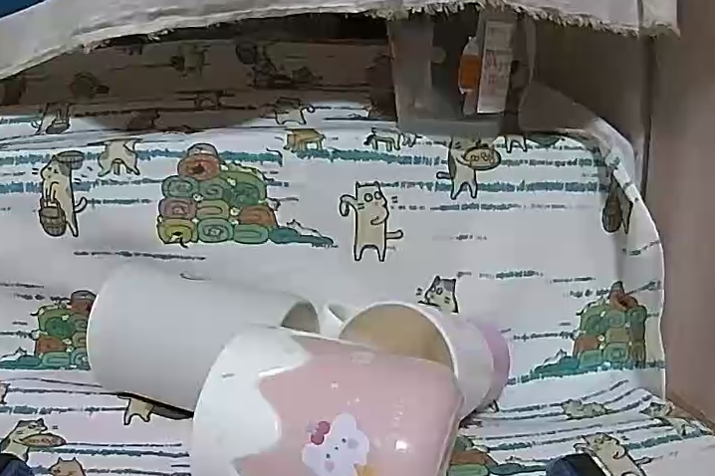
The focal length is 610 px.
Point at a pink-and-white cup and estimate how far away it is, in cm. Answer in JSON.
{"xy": [321, 437], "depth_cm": 21.1}
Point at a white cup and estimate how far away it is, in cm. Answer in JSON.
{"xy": [154, 330], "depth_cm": 31.8}
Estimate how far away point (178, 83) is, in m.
0.501
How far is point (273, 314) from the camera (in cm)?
30.8
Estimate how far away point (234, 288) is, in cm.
33.0
